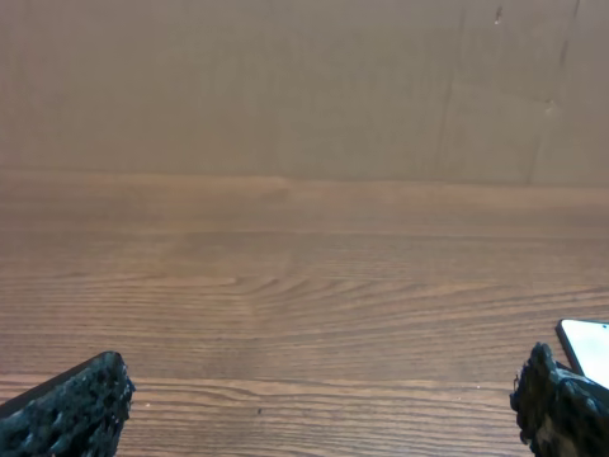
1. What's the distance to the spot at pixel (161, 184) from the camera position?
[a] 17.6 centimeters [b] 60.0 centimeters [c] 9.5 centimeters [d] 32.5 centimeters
[b] 60.0 centimeters
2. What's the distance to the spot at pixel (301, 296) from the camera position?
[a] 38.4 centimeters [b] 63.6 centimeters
[a] 38.4 centimeters
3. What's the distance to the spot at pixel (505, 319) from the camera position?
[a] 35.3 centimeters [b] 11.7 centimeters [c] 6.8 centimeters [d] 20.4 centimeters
[a] 35.3 centimeters
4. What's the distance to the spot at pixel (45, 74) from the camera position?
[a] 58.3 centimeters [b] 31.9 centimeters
[a] 58.3 centimeters
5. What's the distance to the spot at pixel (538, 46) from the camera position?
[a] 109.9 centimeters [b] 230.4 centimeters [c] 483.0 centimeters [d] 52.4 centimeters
[d] 52.4 centimeters
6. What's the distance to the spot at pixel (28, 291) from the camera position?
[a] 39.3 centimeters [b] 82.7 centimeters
[a] 39.3 centimeters
